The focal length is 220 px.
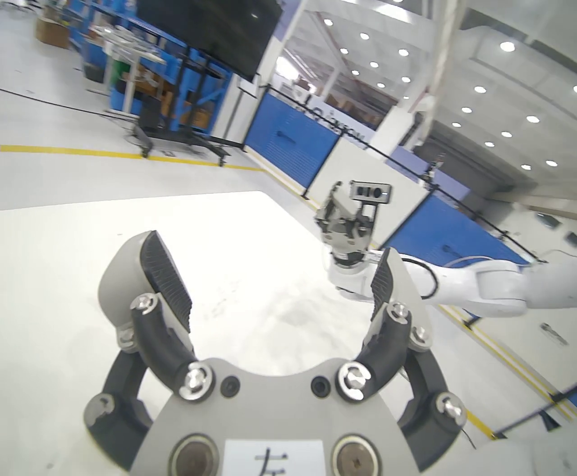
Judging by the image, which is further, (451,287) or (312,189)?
(312,189)

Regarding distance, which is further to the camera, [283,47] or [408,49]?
[408,49]

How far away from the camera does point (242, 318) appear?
0.370 meters

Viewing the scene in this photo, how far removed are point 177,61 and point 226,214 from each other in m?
2.917

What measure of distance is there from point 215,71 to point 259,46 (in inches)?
23.09

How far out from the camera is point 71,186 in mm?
1346

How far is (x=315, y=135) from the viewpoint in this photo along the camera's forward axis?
3.180 m

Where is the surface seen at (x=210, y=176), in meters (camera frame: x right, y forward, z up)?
(-0.805, 2.475, 0.709)

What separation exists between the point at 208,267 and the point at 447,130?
645.0 centimetres

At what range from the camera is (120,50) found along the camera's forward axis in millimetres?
2409

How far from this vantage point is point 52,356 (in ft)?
0.673

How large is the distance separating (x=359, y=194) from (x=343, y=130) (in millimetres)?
3032

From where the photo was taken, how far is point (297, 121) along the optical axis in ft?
10.690

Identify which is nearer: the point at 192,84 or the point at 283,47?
the point at 192,84

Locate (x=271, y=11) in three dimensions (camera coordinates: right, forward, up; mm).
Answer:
(-97, 2074, 2338)

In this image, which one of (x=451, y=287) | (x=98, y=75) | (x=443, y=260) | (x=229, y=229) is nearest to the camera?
(x=451, y=287)

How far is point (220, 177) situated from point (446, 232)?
9.397ft

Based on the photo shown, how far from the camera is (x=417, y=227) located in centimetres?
277.6

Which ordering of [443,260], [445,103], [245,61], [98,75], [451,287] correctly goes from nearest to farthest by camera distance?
[451,287]
[245,61]
[443,260]
[98,75]
[445,103]

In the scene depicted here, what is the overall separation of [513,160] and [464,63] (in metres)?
2.304

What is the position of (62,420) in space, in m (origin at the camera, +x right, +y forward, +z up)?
(-0.205, 0.175, -0.172)

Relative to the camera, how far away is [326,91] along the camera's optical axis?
523.9 centimetres

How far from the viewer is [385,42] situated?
420.8 cm
